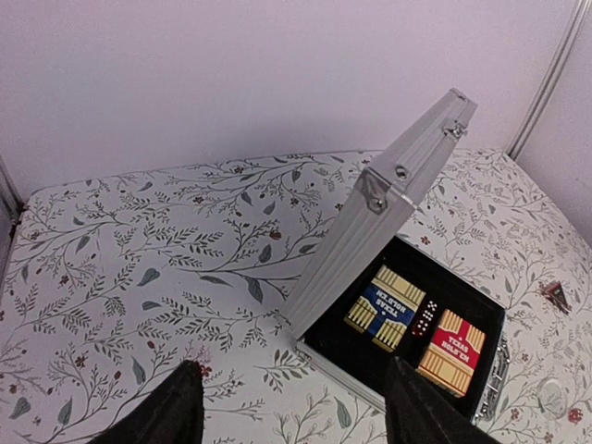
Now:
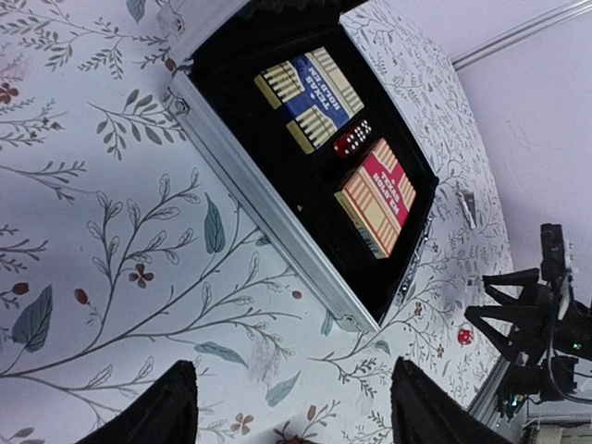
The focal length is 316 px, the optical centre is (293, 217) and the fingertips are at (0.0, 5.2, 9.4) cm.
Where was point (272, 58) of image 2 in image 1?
[350, 300]
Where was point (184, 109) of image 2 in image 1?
[308, 358]
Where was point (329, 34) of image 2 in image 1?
[386, 247]
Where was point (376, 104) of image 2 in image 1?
[438, 279]
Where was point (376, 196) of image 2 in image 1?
[446, 358]
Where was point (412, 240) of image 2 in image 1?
[482, 373]
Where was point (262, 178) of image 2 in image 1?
[361, 384]
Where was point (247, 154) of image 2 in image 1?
[348, 374]
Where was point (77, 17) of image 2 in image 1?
[224, 311]
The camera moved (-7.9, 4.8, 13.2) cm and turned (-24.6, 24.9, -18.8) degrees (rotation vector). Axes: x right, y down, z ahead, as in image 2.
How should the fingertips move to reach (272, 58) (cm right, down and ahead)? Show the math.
Same point in image 1: (350, 300)
Lens distortion: too large to triangulate
Depth by eye ~ 19.8 cm
Right of the camera ~ -1.4 cm
Down from the camera ~ -10.9 cm
Offset = (right, down, depth) - fingertips = (-1.4, -10.9, 19.8) - (0.0, 5.2, 9.4) = (-1.4, -16.1, 10.4) cm
Between the fingers? no
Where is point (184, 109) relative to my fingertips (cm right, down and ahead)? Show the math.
Same point in image 1: (308, 358)
Lens distortion: too large to triangulate
Depth by eye ~ 16.6 cm
Right of the camera ~ -6.2 cm
Down from the camera ~ -6.2 cm
Offset = (right, down, depth) - fingertips = (-6.2, -6.2, 16.6) - (0.0, 5.2, 9.4) = (-6.2, -11.4, 7.2) cm
Between the fingers? no
